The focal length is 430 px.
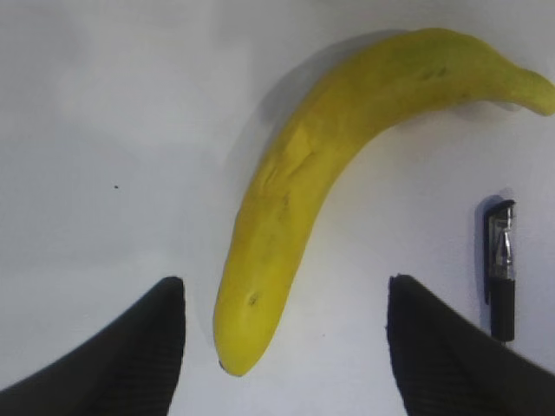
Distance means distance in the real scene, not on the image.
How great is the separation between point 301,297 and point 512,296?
0.103 m

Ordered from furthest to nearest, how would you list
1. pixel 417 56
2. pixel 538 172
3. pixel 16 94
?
pixel 16 94 > pixel 538 172 > pixel 417 56

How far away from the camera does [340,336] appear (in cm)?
22.5

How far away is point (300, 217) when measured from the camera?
18.3 centimetres

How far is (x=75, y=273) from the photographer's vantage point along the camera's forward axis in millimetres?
235

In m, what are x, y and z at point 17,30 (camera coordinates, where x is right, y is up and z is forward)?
(-0.135, 0.084, 0.222)

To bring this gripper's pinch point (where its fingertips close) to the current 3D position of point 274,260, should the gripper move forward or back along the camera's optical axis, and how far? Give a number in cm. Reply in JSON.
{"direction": "forward", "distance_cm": 6.6}

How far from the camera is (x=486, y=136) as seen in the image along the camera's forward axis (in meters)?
0.205

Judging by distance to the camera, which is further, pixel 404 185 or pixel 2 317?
pixel 2 317

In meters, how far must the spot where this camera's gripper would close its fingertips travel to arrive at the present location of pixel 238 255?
0.072

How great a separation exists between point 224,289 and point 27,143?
5.26 inches

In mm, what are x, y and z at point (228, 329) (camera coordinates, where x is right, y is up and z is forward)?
(-23, -63, 197)

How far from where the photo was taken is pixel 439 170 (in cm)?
20.9

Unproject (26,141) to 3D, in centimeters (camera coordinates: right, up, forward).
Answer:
(-13.4, 2.8, 22.9)

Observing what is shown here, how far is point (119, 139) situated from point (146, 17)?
0.062m

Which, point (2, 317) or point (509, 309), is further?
point (2, 317)

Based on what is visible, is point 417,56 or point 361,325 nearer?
point 417,56

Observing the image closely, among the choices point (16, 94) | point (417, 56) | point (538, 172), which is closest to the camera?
point (417, 56)

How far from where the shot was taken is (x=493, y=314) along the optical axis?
0.692ft

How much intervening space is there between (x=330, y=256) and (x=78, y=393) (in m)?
0.164

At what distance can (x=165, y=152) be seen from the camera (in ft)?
0.728

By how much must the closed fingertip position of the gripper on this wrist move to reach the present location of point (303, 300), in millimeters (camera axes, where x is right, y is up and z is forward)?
(11, -24, 104)

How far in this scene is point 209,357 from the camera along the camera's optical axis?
0.769 ft

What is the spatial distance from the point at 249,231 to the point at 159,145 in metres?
0.073

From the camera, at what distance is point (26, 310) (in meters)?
0.241

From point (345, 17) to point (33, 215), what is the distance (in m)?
0.193

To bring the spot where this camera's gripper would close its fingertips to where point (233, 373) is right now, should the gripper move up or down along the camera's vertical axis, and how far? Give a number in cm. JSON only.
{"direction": "down", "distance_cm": 5.6}
